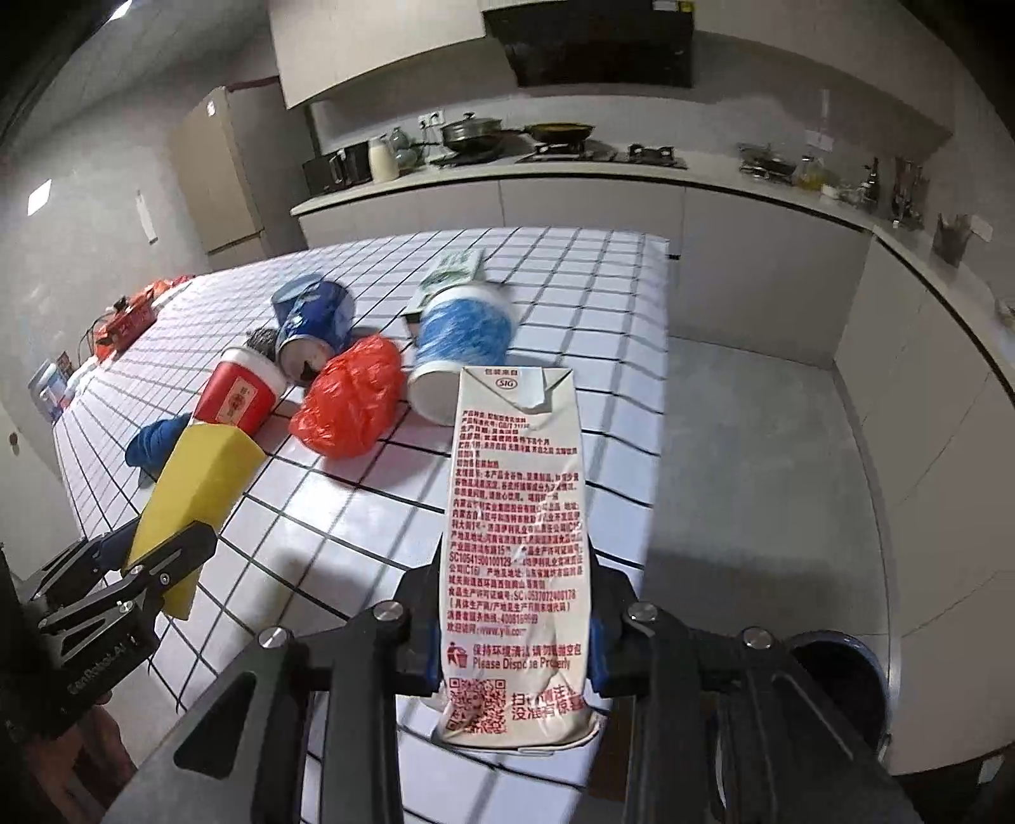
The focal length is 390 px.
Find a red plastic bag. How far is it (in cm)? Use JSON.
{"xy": [350, 402], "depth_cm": 22.2}
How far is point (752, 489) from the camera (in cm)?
111.3
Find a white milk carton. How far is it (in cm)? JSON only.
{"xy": [516, 602], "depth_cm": 8.4}
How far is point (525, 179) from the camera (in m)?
1.332
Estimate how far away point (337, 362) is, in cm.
24.1
